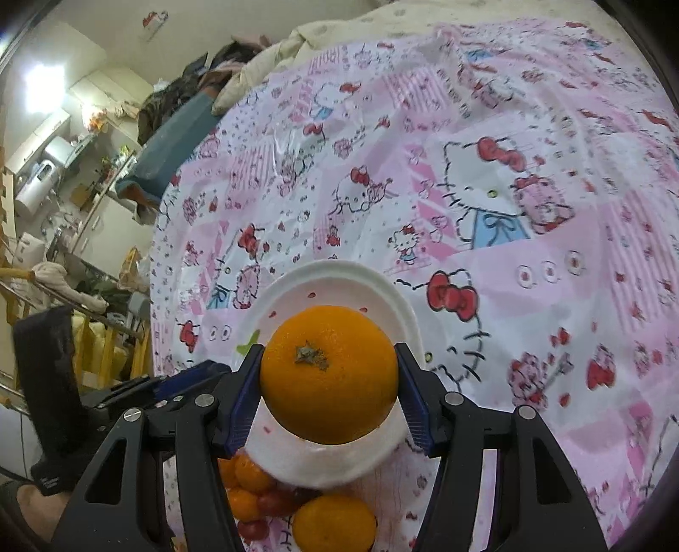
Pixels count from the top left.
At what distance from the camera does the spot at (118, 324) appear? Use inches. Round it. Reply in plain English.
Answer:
The range from the camera to the spot at (118, 324) is 44 inches.
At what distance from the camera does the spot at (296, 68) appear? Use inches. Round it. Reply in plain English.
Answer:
The range from the camera to the spot at (296, 68) is 20 inches.
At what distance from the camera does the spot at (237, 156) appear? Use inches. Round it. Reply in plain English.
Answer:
The range from the camera to the spot at (237, 156) is 18 inches.
